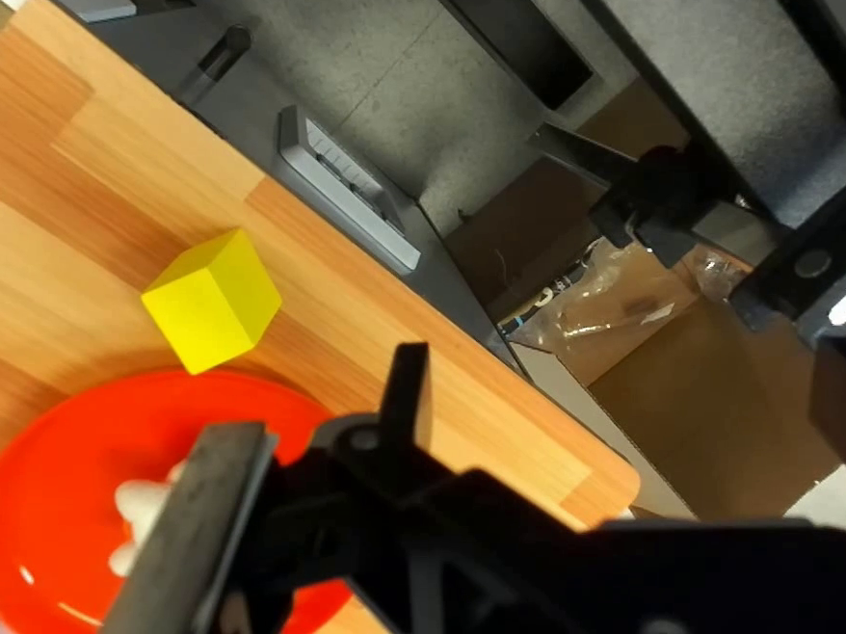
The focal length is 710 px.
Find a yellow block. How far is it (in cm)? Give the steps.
Location: (211, 303)
Edge pixels: (160, 331), (268, 273)
Span in the image = sqrt((268 - 160)**2 + (331 - 273)**2) = 123 px
Real span ~ 5.2 cm
Distance from the camera = focal length * real span / span in the image = 710 * 5.2 / 123 = 30.0 cm
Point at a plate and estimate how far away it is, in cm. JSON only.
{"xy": [63, 461], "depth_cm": 32.7}
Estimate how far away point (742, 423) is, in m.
0.848
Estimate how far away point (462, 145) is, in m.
0.932
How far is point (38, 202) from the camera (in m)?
0.291
